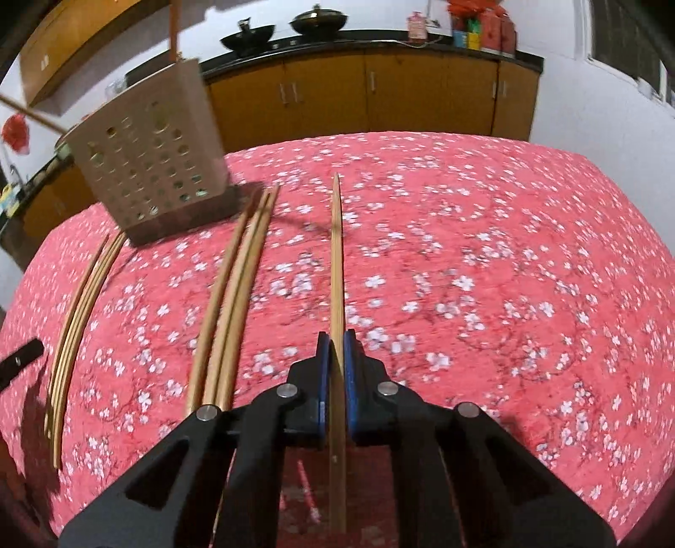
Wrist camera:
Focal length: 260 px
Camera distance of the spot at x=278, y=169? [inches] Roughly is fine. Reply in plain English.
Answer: It's roughly 10 inches from the lens.
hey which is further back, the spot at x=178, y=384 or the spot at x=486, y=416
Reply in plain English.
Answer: The spot at x=178, y=384 lies farther out.
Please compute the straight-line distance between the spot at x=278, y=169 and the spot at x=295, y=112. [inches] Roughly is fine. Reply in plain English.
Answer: Around 44 inches, point to point.
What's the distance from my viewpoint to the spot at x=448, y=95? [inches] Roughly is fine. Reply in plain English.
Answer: The spot at x=448, y=95 sits about 43 inches away.
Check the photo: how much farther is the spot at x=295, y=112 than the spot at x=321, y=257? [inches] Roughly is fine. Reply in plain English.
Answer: The spot at x=295, y=112 is farther by 37 inches.
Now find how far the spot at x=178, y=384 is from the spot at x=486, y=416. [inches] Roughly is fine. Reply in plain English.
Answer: Around 6 inches.
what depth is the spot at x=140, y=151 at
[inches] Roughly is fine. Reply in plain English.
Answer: Approximately 6 inches.
